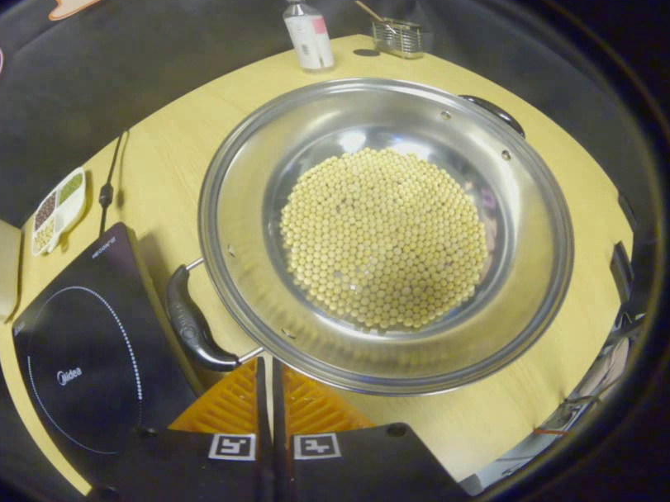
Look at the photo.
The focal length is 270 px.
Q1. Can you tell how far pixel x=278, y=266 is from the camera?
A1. 21.0 cm, roughly.

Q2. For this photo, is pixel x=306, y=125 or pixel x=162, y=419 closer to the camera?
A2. Pixel x=162, y=419 is closer to the camera.

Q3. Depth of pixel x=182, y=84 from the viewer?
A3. That's 34.8 cm.

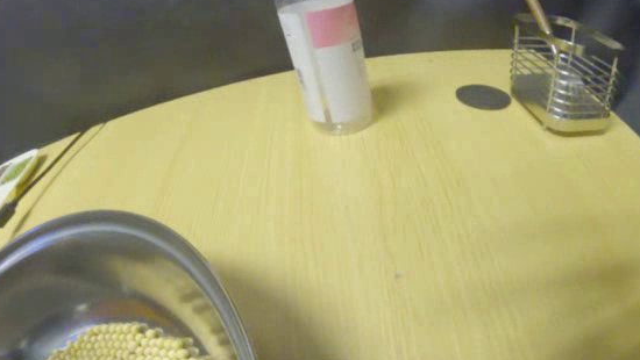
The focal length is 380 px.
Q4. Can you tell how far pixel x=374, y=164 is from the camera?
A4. 28.7 cm, roughly.

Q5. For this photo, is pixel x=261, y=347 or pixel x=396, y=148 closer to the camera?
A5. Pixel x=261, y=347 is closer to the camera.

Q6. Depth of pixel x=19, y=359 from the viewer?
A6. That's 17.8 cm.

